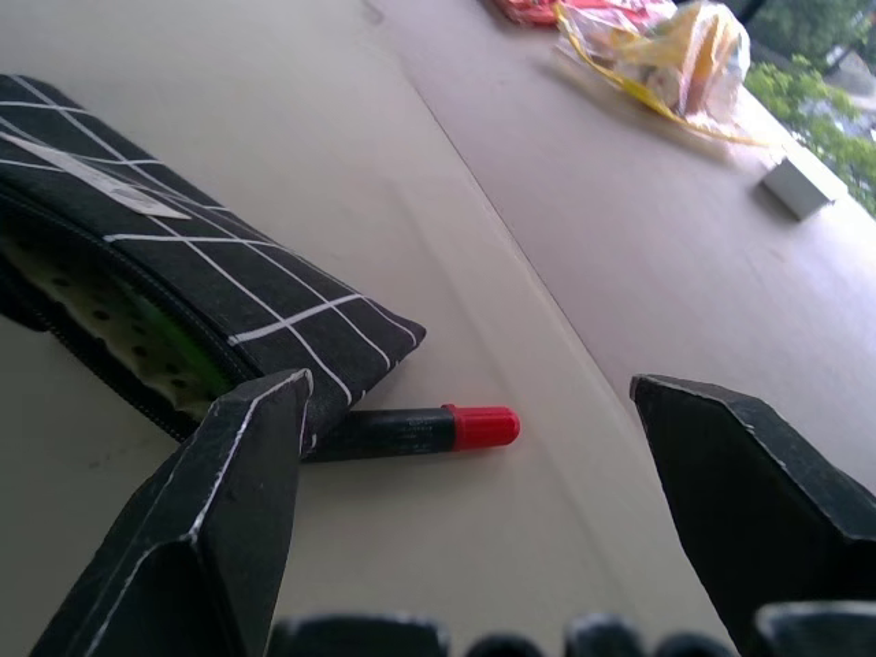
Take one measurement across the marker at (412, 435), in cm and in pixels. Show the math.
True size ≈ 1.6 cm
Opposite edges: (411, 409), (414, 454)
Apparent size = √((414 - 411)² + (454 - 409)²) = 45 px
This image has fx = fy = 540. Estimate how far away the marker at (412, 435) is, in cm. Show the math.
Depth = focal length · true size / apparent size = 540 · 1.6 / 45 = 19.2 cm
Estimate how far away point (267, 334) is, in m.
0.153
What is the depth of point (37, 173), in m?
0.144
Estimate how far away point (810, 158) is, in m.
0.444
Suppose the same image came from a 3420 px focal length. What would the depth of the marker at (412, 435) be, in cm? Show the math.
Depth = focal length · true size / apparent size = 3420 · 1.6 / 45 = 121.6 cm
